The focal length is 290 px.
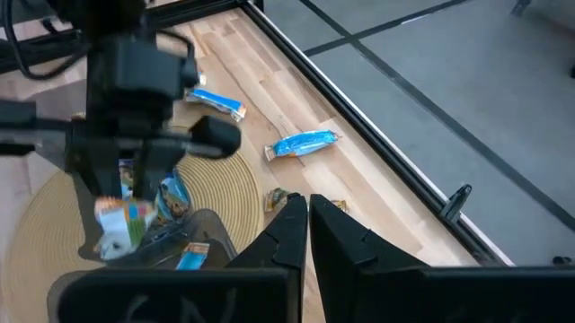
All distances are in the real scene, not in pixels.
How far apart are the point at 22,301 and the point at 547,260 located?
174.9 centimetres

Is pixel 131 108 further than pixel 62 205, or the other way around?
pixel 62 205

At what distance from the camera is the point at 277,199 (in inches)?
17.68

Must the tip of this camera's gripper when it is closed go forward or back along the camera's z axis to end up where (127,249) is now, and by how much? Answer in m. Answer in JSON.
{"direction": "forward", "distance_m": 0.098}

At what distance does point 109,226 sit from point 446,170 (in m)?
1.64

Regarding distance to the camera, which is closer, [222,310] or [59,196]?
[222,310]

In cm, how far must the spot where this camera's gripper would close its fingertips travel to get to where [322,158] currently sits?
41.4

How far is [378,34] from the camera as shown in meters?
2.22

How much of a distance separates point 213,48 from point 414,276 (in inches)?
28.65

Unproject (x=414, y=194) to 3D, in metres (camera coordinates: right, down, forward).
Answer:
(0.214, 0.058, 0.482)

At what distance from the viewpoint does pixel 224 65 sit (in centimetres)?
65.3

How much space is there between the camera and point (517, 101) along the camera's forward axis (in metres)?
1.84

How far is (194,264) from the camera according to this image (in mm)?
382

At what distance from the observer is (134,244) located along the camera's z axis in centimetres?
20.9

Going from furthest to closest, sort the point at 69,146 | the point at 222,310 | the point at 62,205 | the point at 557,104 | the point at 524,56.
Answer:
the point at 524,56, the point at 557,104, the point at 62,205, the point at 69,146, the point at 222,310

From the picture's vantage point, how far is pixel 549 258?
1.27 meters

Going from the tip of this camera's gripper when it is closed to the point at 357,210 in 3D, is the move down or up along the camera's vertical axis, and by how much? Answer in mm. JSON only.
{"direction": "down", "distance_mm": 63}

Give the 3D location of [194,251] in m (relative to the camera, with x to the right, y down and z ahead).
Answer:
(-0.122, 0.124, 0.392)

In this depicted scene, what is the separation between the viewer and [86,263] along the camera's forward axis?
1.327 feet

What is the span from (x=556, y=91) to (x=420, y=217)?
2196 mm

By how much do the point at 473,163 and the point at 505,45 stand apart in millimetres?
1265

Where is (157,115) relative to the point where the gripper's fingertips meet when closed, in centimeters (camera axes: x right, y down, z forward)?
(-11.1, -5.3, 12.1)

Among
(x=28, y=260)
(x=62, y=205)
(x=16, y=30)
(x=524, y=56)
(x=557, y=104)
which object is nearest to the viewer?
(x=28, y=260)

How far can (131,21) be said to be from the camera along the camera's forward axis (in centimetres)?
23.2

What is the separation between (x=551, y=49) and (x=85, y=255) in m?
3.02

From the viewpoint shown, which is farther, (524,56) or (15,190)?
(524,56)

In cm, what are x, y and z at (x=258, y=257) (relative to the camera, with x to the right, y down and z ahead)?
(-0.6, 2.1, 6.2)
